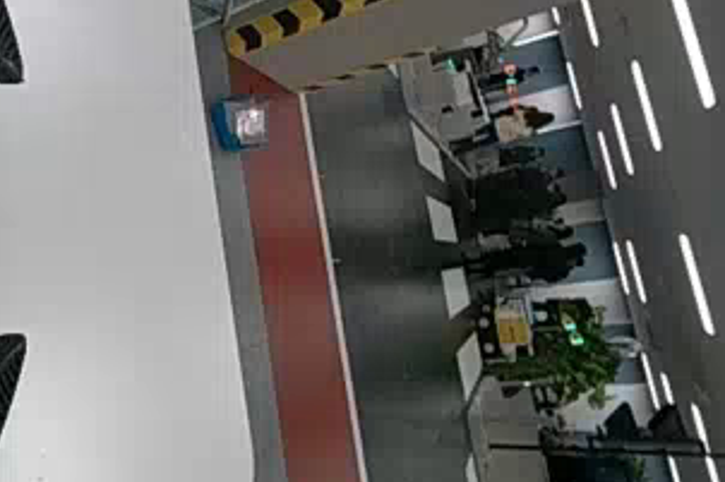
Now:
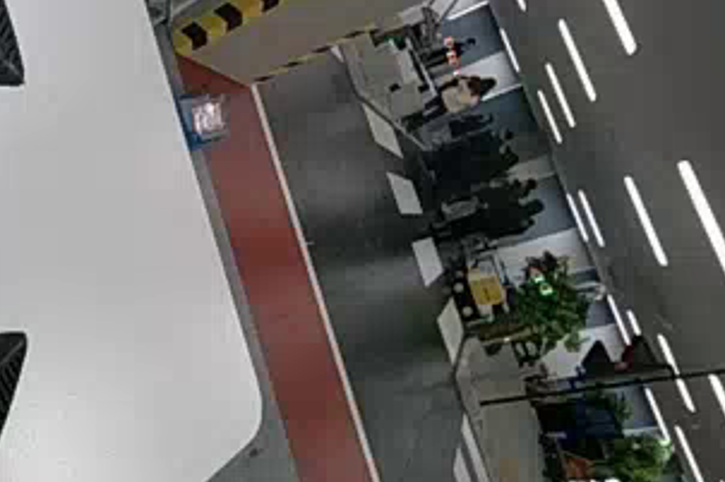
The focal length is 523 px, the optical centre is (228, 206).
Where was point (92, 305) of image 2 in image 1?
[83, 366]
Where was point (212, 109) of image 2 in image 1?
[255, 114]
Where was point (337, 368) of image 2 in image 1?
[345, 390]
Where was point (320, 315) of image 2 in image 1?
[336, 334]
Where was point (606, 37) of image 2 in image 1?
[682, 85]
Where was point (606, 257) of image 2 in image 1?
[646, 314]
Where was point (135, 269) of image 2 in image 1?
[137, 324]
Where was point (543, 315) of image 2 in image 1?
[569, 364]
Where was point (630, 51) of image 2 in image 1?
[707, 105]
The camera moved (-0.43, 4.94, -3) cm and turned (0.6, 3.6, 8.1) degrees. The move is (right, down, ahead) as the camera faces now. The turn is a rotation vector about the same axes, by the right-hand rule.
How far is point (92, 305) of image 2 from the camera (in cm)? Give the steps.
Same point in image 1: (83, 366)
Lens distortion: small
With the camera's turn undone = (83, 366) rotated by (-0.6, -3.6, -8.1) degrees = (72, 397)
Disparity in y = 397 - 305 = 92 px
Pixels from centre = 397 - 206 = 191 px
Depth = (focal length * move down - pixels from centre * move ahead) / disparity = (523 * 4.94 - 191 * (-3)) / 92 = (2583.62 - (-573)) / 92 = 3156.62 / 92 = 34.3 cm
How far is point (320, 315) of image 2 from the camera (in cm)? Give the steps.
Same point in image 1: (336, 334)
Lens distortion: small
With the camera's turn undone = (336, 334) rotated by (-0.6, -3.6, -8.1) degrees = (320, 324)
Disparity in y = 324 - 315 = 9 px, too small to triangulate
Depth by eye ≈ 297.9 cm
